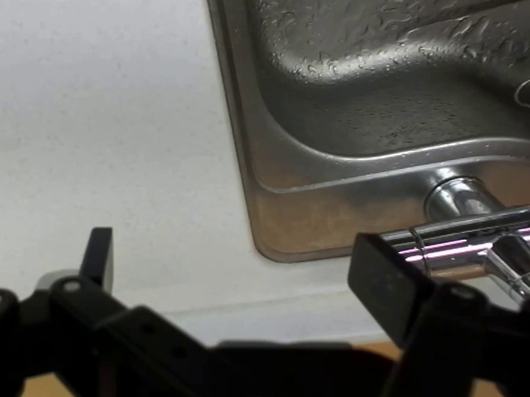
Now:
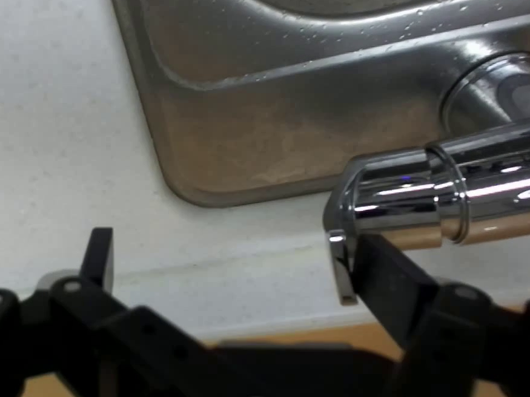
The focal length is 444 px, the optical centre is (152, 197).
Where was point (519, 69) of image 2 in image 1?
[468, 187]
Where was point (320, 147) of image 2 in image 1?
[351, 227]
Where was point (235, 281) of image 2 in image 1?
[298, 313]
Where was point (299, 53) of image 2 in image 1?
[335, 174]
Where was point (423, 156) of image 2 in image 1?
[409, 234]
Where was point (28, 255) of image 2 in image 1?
[162, 289]
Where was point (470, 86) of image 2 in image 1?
[440, 194]
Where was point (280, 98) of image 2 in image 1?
[325, 198]
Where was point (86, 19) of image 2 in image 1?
[223, 159]
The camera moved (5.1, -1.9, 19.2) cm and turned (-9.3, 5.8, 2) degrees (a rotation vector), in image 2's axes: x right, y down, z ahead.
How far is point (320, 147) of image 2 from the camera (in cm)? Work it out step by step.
In image 1: (351, 227)
Lens distortion: small
With the camera's turn undone = (351, 227) rotated by (9.3, -5.8, -2) degrees = (299, 149)
Disparity in x = 299 - 320 = -21 px
Pixels from centre = 299 - 152 = 147 px
Depth = (focal length * move right - pixels from centre * move ahead) / disparity = (444 * 5.1 - 147 * 19.2) / (-21) = (2264.4 - 2822.4) / (-21) = -558 / (-21) = 26.6 cm
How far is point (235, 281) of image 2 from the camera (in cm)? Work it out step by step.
In image 1: (298, 313)
Lens distortion: small
With the camera's turn undone = (298, 313) rotated by (9.3, -5.8, -2) degrees = (249, 232)
Disparity in y = 232 - 281 = -49 px
Pixels from centre = 232 - 197 = 35 px
Depth = (focal length * move down - pixels from centre * move ahead) / disparity = (444 * (-1.9) - 35 * 19.2) / (-49) = (-843.6 - 672) / (-49) = -1515.6 / (-49) = 30.9 cm
